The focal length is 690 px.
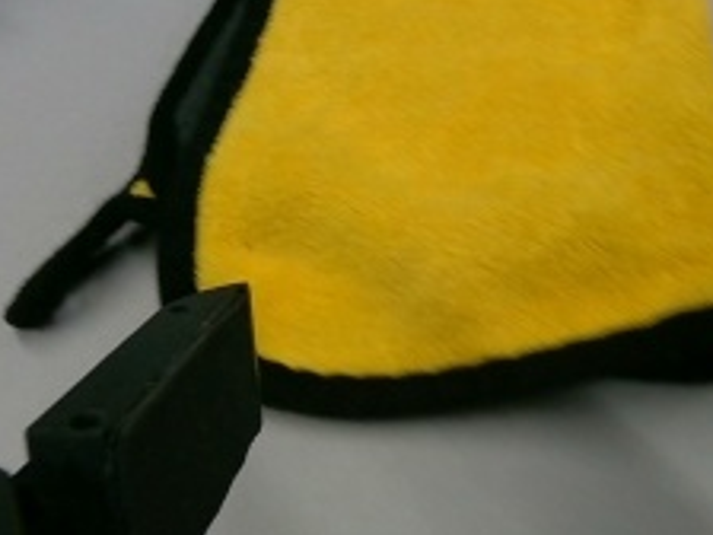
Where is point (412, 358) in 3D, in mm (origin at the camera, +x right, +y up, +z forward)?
(13, -20, 152)

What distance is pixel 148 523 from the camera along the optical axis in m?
0.071

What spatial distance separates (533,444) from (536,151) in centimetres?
7.2

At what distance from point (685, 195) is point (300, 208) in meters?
0.092

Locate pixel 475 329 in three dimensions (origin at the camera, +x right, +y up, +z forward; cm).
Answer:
(2.6, -1.4, 14.8)

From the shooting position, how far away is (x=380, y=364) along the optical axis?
0.154 m

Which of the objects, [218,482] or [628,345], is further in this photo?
[628,345]

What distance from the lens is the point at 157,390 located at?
0.243 ft

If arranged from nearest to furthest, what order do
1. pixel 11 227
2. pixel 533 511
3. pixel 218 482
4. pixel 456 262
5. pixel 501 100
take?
1. pixel 218 482
2. pixel 533 511
3. pixel 456 262
4. pixel 501 100
5. pixel 11 227

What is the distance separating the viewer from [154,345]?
3.27 inches

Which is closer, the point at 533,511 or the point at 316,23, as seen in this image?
the point at 533,511

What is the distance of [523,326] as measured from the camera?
14.5 cm

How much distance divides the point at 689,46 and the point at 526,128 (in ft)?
0.174

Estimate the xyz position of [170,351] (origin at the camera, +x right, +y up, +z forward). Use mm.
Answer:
(-20, -9, 81)

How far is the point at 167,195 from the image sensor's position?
0.189 metres

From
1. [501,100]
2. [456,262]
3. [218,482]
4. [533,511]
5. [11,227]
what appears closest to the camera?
[218,482]

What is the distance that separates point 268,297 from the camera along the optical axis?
16.9 cm

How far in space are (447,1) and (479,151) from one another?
0.066 metres

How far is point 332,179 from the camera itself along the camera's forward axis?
0.178 metres

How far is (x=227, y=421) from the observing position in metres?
0.088

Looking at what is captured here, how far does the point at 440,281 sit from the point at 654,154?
0.060 meters

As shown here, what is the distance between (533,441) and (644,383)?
0.028 m

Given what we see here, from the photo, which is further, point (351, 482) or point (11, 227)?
point (11, 227)
